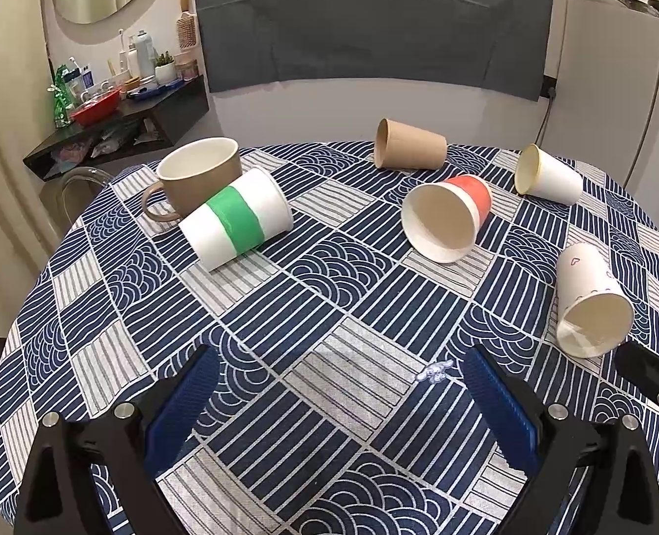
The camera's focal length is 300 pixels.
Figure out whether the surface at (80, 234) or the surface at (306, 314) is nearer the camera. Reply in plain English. Measured from the camera, the closer of the surface at (306, 314) and the surface at (80, 234) is the surface at (306, 314).
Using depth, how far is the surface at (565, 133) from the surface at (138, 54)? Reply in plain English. The surface at (565, 133) and the surface at (138, 54) sit about 1.50 m from each other.
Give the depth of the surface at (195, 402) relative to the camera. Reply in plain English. The surface at (195, 402) appears at a camera distance of 0.09 m.
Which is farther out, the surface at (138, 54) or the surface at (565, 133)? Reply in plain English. For the surface at (138, 54) versus the surface at (565, 133), the deeper object is the surface at (565, 133).
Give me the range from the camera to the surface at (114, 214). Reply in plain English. From where the picture was taken, the surface at (114, 214) is about 0.35 m away.
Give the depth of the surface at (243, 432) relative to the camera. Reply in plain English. The surface at (243, 432) appears at a camera distance of 0.17 m.
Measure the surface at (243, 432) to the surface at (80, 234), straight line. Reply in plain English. The distance from the surface at (243, 432) to the surface at (80, 234) is 0.38 m.
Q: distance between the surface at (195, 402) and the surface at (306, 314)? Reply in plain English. The estimated distance from the surface at (306, 314) to the surface at (195, 402) is 0.15 m.
